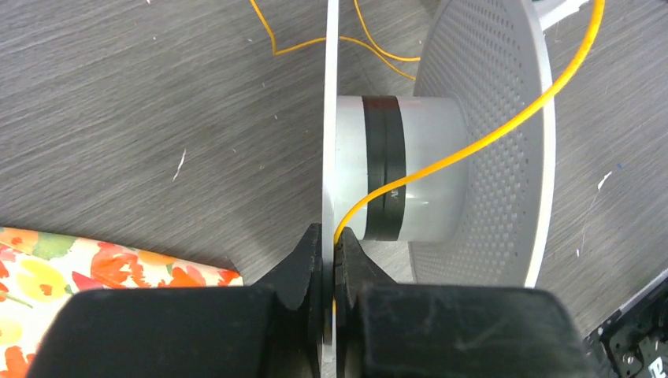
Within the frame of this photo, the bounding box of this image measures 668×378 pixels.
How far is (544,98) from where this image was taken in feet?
0.320

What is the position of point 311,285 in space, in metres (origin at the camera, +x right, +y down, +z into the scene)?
(-0.005, 0.023, 0.082)

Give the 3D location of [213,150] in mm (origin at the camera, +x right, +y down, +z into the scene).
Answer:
(-94, -32, 266)

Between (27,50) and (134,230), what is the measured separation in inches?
5.51

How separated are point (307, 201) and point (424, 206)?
6.15 inches

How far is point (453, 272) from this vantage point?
6.01 inches

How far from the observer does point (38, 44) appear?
230 millimetres

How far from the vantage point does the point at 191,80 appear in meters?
0.259

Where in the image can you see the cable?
(488, 138)

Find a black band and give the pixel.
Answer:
(384,168)

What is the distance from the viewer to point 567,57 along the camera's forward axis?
365mm

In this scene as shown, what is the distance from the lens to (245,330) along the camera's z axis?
0.031 metres

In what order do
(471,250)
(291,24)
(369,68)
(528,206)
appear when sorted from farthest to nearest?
1. (369,68)
2. (291,24)
3. (471,250)
4. (528,206)

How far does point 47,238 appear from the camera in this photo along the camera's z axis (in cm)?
22.7

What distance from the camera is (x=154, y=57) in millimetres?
251

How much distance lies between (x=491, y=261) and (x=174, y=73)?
0.249 metres

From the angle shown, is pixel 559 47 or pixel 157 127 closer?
pixel 157 127

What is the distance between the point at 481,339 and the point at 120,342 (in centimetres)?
3.3

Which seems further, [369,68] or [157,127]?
[369,68]
